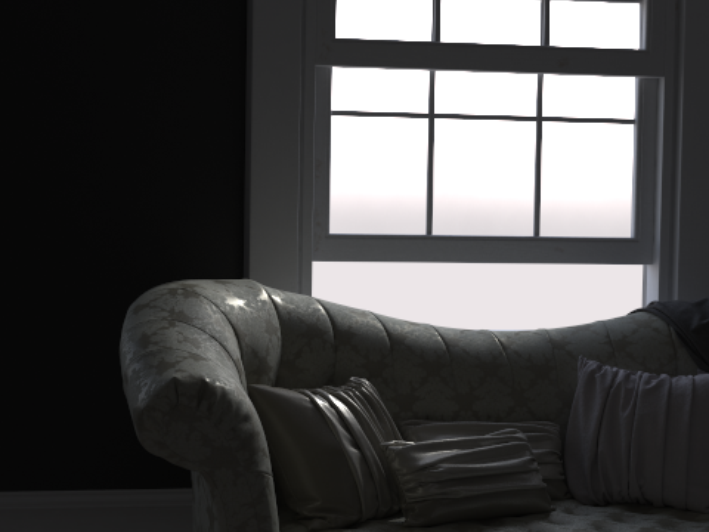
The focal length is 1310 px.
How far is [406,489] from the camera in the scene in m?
3.81

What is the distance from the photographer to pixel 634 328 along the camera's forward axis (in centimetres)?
462

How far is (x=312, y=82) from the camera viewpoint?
4803 mm

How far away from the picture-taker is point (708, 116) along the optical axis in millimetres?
5152

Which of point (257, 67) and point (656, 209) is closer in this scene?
point (257, 67)

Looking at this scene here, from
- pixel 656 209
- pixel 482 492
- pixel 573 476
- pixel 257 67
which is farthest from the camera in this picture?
pixel 656 209

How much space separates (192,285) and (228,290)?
0.49 feet

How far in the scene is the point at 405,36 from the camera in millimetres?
4911

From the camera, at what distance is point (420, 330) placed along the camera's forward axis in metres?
4.45

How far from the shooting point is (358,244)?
4917 millimetres

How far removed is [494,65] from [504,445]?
1.62 m

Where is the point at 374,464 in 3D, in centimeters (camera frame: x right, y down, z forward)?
(6, 58, 385)

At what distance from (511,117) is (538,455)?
4.79 ft

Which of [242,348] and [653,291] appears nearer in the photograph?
[242,348]

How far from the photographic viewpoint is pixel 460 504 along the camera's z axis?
3800 millimetres

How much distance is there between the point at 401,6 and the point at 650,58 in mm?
992

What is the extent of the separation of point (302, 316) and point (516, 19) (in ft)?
5.10

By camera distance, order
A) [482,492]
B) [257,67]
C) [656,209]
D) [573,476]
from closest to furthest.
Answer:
[482,492], [573,476], [257,67], [656,209]

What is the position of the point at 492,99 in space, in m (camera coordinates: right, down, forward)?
(0.52, -0.63, 5.06)

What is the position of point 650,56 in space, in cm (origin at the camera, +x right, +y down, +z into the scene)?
(112, -80, 512)

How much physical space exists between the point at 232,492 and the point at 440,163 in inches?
84.0

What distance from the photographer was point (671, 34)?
16.9ft
